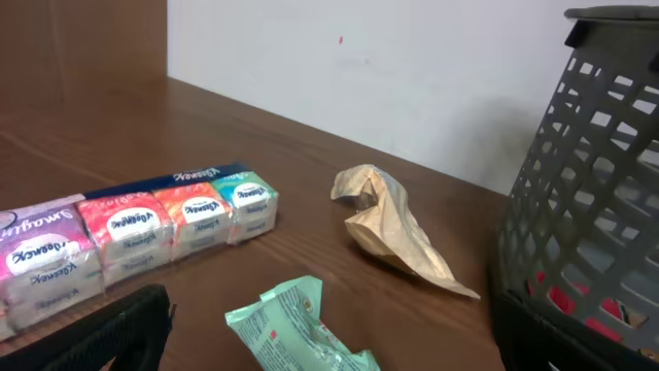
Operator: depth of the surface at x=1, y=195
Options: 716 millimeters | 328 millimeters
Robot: 328 millimeters
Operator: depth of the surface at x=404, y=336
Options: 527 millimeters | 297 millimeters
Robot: 297 millimeters
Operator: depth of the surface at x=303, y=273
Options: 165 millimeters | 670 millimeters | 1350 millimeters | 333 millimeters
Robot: 333 millimeters
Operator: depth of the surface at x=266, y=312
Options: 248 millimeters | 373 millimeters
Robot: 248 millimeters
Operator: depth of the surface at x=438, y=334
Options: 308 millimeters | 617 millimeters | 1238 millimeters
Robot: 308 millimeters
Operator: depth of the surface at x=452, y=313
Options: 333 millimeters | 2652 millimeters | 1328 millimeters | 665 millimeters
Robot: 333 millimeters
